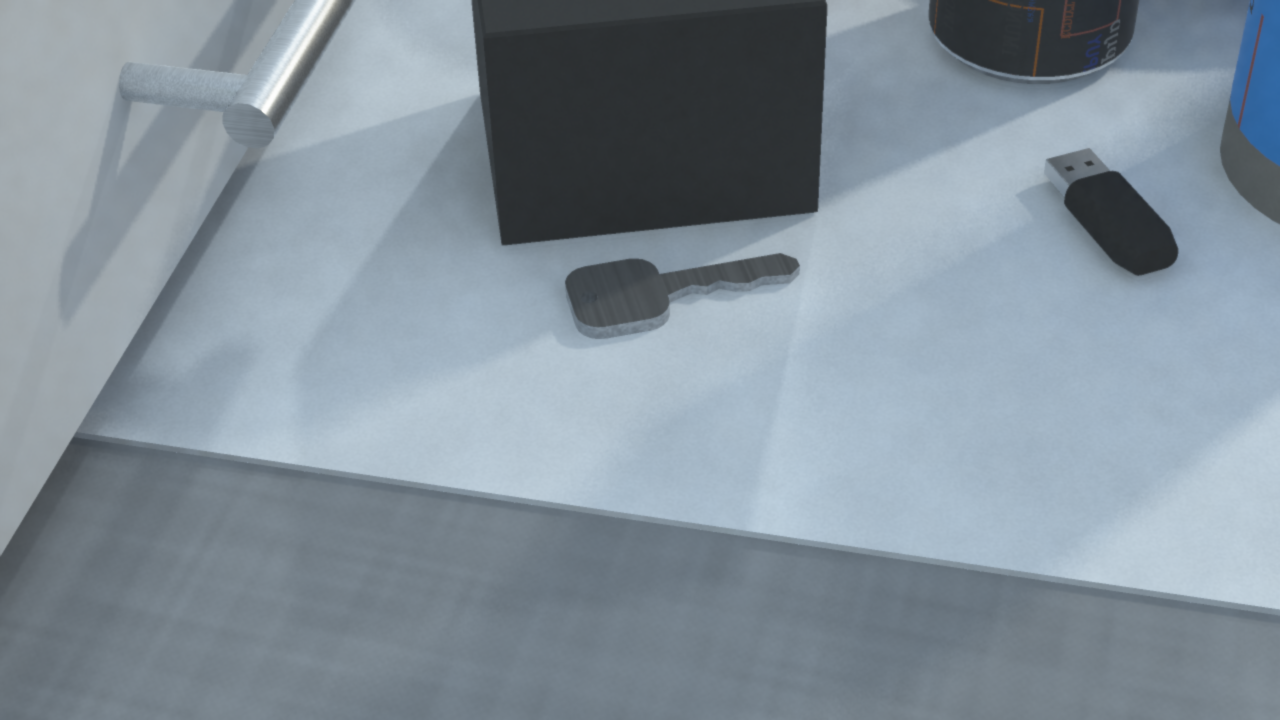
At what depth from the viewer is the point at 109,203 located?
1.360 feet

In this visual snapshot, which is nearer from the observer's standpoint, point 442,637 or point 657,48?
point 442,637

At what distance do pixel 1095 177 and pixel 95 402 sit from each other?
0.763 ft

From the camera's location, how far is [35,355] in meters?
0.392

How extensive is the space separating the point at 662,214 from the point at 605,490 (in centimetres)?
8.5

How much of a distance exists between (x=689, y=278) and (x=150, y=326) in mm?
122

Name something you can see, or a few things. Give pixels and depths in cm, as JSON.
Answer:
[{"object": "plug", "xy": [1113, 212], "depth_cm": 46.5}]

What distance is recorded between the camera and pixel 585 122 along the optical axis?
0.453 m

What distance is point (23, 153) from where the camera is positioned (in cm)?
37.6

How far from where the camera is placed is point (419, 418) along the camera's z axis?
43.3 centimetres

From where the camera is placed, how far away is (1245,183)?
47.9 centimetres

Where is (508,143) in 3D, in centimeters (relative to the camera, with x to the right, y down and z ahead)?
(-2.9, -4.8, 45.4)

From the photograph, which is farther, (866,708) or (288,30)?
(288,30)

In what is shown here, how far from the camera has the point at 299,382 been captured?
0.442 m

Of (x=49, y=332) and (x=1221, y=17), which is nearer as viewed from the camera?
(x=49, y=332)

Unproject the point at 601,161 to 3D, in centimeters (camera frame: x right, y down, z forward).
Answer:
(-0.9, -4.5, 46.1)

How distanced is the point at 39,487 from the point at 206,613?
1.65 inches

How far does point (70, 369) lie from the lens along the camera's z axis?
1.336 ft
